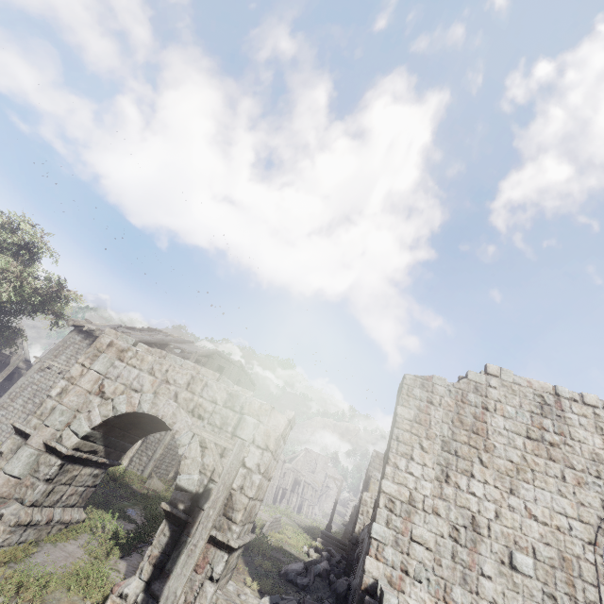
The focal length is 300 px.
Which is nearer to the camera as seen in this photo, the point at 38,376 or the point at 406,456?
the point at 406,456

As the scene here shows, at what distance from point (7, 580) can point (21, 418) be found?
42.3 feet

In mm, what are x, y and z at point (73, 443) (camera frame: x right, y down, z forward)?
(-6844, 4219, 9031)

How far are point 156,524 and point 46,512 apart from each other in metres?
4.56

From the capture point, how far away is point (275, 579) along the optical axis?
11.8m

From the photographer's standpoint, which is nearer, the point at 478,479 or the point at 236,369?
the point at 478,479

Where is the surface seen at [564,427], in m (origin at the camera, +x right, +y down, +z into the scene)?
(7.93, 3.77, 9.11)

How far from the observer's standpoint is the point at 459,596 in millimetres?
7223

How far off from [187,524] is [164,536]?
2.15ft

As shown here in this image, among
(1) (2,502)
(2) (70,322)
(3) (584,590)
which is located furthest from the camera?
(2) (70,322)

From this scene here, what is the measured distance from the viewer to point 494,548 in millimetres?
7664

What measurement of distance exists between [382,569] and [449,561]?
68.9 inches

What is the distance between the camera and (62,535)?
9320 millimetres

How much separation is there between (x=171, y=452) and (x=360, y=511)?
42.2 feet

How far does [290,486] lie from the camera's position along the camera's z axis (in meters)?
39.6

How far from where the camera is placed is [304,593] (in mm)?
11883

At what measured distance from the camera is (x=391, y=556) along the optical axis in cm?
753

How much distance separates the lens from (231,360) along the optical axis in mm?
22609

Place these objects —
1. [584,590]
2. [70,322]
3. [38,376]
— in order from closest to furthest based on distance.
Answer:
[584,590], [38,376], [70,322]

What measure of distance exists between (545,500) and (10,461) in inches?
586

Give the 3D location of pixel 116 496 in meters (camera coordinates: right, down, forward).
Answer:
(-8.78, 9.23, 14.30)

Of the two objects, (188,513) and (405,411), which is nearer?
(188,513)

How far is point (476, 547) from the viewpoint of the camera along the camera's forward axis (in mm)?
7703
